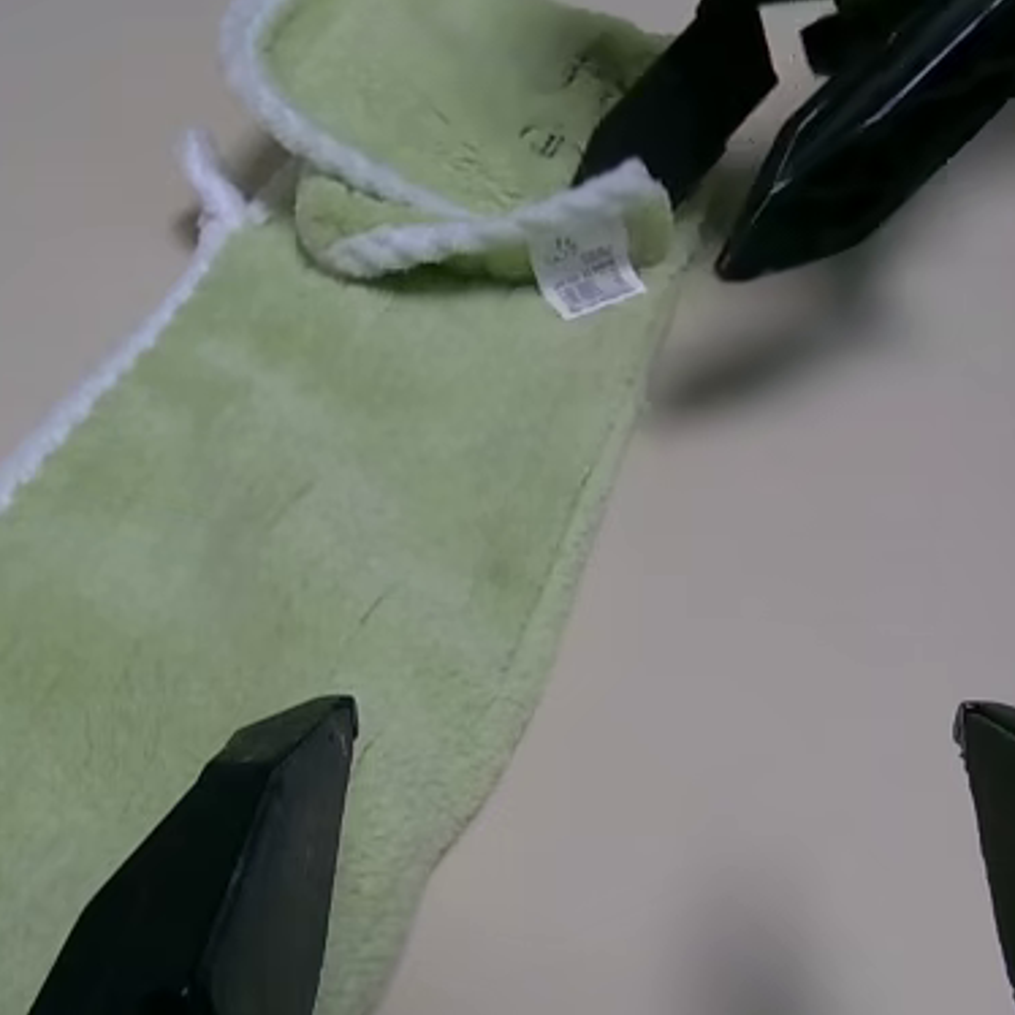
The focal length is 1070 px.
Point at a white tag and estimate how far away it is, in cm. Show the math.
Pixel: (590, 280)
Endpoints: (537, 286), (627, 256)
Apparent span = √((627 - 537)² + (286 - 256)²) = 95 px
Physical span ≈ 2.6 cm
Depth = focal length · physical span / apparent span = 1070 · 2.6 / 95 = 29.3 cm
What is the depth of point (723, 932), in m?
0.18
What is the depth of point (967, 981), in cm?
17.4
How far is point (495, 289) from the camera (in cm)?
28.1
